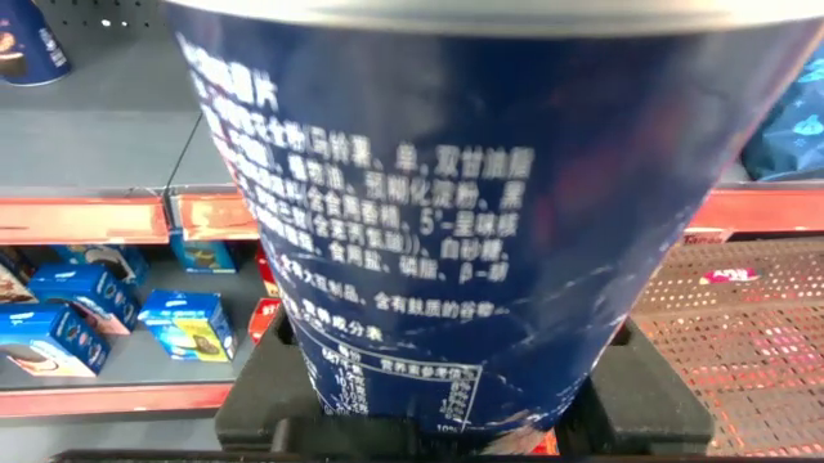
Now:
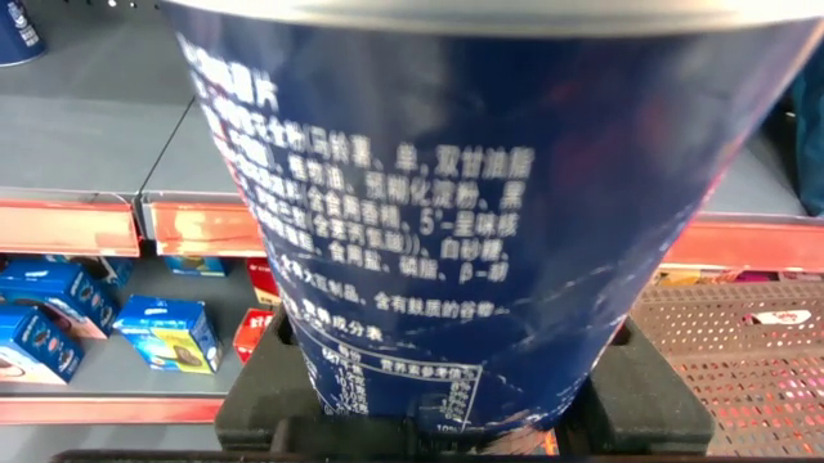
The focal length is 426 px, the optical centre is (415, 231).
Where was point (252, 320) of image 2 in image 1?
[265, 308]
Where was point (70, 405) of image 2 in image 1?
[98, 395]
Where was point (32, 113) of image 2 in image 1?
[67, 124]
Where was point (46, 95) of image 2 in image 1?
[77, 108]
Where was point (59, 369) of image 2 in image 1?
[89, 362]
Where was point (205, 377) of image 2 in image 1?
[222, 365]
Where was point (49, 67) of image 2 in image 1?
[76, 83]
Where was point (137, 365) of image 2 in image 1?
[159, 356]
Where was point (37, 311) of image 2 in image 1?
[69, 308]
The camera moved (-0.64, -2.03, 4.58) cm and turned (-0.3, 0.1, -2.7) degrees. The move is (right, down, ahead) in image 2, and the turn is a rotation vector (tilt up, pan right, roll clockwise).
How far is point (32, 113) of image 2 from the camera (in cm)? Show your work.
In image 1: (67, 124)
Lens distortion: small
Corrected for the turn = (67, 124) rotated by (0.3, -0.1, 2.7) degrees = (71, 105)
Shift in x = 71 - 32 = 39 px
Pixels from centre = 71 - 415 = -344 px
Depth = (focal length * move right - pixels from centre * move ahead) / shift = (426 * (-0.64) - (-344) * 4.58) / 39 = (-272.64 - (-1575.52)) / 39 = 1302.88 / 39 = 33.4 cm
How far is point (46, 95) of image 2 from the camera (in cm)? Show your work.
In image 1: (77, 108)
Lens distortion: small
Corrected for the turn = (77, 108) rotated by (0.3, -0.1, 2.7) degrees = (81, 90)
Shift in x = 81 - 46 = 35 px
Pixels from centre = 81 - 415 = -334 px
Depth = (focal length * move right - pixels from centre * move ahead) / shift = (426 * (-0.64) - (-334) * 4.58) / 35 = (-272.64 - (-1529.72)) / 35 = 1257.08 / 35 = 35.9 cm
